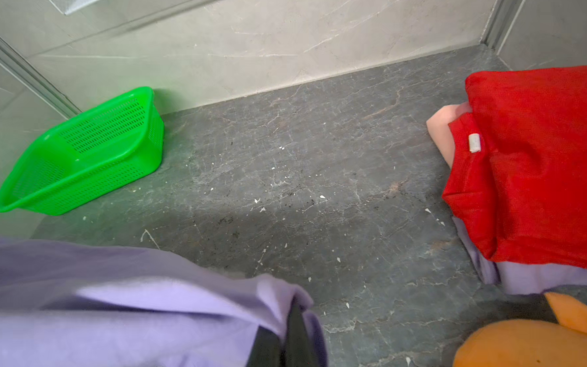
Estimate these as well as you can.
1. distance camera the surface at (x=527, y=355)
21.0 cm
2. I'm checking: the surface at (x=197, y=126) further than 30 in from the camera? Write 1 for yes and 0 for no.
0
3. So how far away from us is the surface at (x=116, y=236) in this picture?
45.4 cm
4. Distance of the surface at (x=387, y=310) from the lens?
29.0 cm
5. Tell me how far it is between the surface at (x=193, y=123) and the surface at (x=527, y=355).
70.3 cm
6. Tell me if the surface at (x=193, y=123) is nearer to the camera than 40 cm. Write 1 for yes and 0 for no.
0
